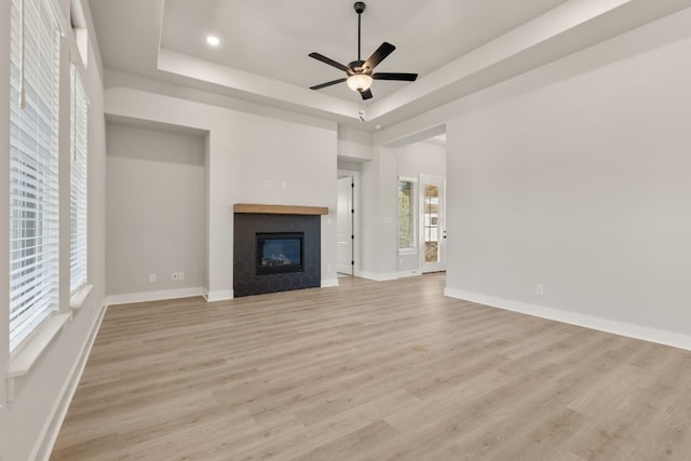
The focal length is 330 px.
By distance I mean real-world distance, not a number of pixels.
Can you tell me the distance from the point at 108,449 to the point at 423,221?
276 inches

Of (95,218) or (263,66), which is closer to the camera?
(95,218)

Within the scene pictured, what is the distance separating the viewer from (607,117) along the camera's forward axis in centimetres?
357

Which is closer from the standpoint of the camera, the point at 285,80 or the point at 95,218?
the point at 95,218

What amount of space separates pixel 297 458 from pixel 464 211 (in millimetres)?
4325

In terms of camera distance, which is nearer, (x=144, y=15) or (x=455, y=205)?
(x=144, y=15)

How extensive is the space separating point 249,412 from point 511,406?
159 cm

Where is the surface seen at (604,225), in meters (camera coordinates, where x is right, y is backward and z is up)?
(2.80, -3.60, 0.06)

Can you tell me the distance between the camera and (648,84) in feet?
10.8

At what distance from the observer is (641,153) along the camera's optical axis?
10.9 feet

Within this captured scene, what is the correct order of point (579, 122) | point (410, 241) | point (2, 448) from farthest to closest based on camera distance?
point (410, 241)
point (579, 122)
point (2, 448)

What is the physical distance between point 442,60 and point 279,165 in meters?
2.93

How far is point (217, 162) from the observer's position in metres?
5.04

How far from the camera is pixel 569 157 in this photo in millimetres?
3877

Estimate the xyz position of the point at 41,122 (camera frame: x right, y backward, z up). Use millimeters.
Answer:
(-1508, -1648, 536)

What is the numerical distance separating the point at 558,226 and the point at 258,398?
379 centimetres

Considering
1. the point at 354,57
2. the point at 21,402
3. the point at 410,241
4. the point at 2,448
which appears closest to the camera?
the point at 2,448

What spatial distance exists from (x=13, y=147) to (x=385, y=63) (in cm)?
431

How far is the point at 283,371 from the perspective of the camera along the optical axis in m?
2.52

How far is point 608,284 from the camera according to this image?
3.56m

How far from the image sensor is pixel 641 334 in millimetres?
3299

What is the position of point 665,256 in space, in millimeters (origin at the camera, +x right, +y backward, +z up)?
(3067, -3184, -248)

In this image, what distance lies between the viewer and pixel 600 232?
11.9ft
